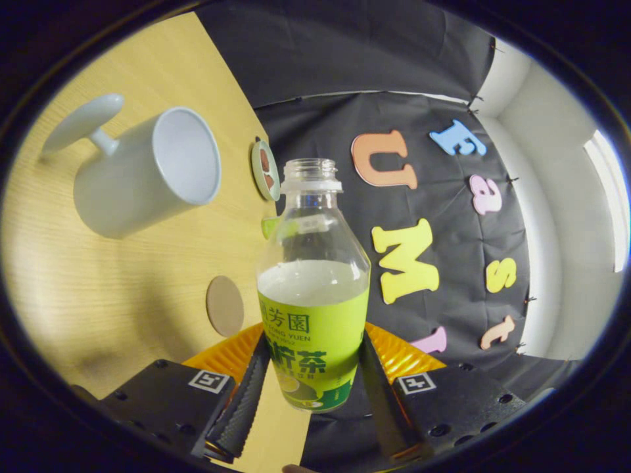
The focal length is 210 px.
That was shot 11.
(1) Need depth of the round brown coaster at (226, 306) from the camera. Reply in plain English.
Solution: The estimated depth of the round brown coaster at (226, 306) from the camera is 0.299 m.
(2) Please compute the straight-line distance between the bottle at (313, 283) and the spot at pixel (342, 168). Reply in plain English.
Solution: From the bottle at (313, 283) to the spot at pixel (342, 168) it is 0.772 m.
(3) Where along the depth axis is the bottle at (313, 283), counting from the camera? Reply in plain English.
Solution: Seen from the camera, the bottle at (313, 283) lies at a depth of 0.093 m.
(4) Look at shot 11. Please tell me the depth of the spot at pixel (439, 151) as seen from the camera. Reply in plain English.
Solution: The camera is separated from the spot at pixel (439, 151) by 0.827 m.
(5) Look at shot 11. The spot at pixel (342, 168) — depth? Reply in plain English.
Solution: The scene depth at the spot at pixel (342, 168) is 0.783 m.
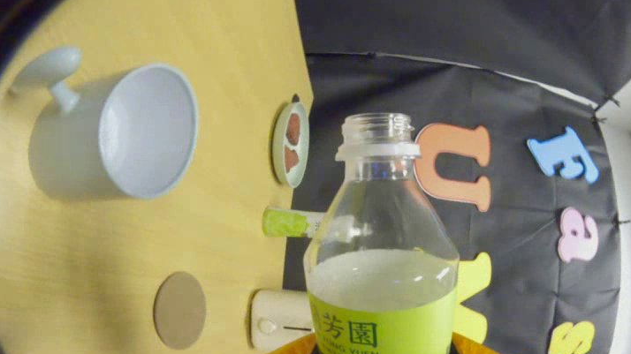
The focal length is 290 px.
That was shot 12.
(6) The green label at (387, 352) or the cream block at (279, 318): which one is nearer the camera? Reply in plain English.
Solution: Between the green label at (387, 352) and the cream block at (279, 318), the lens is nearest to the green label.
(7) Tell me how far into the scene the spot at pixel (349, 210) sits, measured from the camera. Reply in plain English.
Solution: The spot at pixel (349, 210) lies at roughly 0.103 m from the camera.
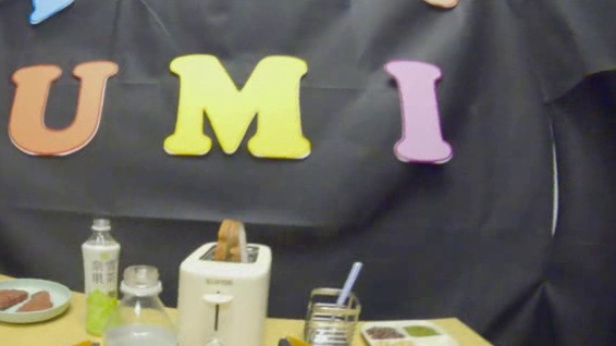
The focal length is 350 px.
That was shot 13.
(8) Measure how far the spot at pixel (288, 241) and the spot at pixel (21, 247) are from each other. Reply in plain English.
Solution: As the crow flies, the spot at pixel (288, 241) to the spot at pixel (21, 247) is 0.637 m.
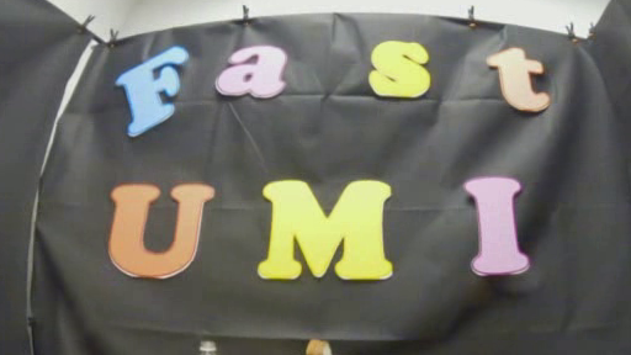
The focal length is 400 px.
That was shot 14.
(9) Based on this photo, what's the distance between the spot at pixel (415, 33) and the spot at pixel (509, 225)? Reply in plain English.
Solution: The distance of the spot at pixel (415, 33) from the spot at pixel (509, 225) is about 0.790 m.
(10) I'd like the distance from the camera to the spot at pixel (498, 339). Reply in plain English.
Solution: The spot at pixel (498, 339) is at a depth of 0.791 m.
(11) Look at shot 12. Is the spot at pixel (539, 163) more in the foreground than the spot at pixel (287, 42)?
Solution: No
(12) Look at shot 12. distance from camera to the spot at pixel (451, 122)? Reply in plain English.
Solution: The image puts the spot at pixel (451, 122) at a depth of 0.857 m.
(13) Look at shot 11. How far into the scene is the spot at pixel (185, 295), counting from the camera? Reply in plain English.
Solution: The camera is separated from the spot at pixel (185, 295) by 0.211 m.
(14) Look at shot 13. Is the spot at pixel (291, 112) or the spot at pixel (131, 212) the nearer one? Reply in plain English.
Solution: Of the spot at pixel (291, 112) and the spot at pixel (131, 212), the camera is closer to the spot at pixel (131, 212).
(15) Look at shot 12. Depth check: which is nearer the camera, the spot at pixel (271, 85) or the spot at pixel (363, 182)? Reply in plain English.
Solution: Comparing the spot at pixel (271, 85) with the spot at pixel (363, 182), the nearer to the camera is the spot at pixel (363, 182).
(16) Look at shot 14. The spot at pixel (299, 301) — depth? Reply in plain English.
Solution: From the lens, the spot at pixel (299, 301) is about 0.894 m away.
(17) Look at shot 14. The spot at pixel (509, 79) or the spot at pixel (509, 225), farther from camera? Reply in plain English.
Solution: Given the spot at pixel (509, 79) and the spot at pixel (509, 225), the farther one from the lens is the spot at pixel (509, 79).
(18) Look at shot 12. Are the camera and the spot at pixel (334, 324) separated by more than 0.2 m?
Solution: No
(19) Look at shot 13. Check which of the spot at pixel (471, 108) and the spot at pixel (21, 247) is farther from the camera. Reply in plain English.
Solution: As for the spot at pixel (471, 108) and the spot at pixel (21, 247), the farther away is the spot at pixel (471, 108).
